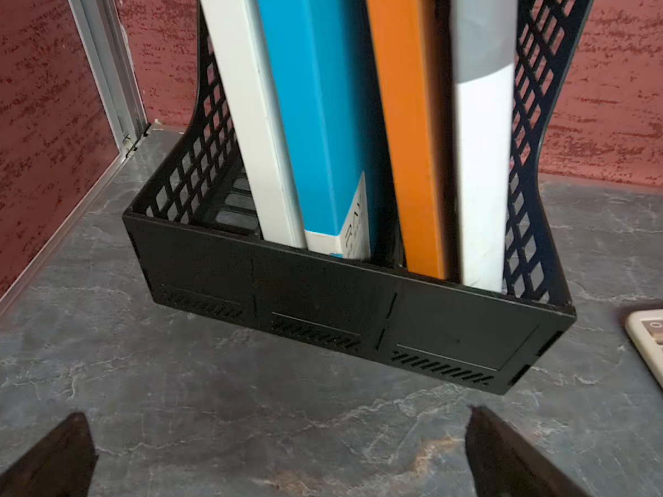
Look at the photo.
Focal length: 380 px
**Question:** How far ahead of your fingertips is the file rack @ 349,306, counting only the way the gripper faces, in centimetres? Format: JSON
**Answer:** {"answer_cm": 11.6}

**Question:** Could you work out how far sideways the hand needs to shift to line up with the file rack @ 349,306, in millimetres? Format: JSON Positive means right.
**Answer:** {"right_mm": 43}

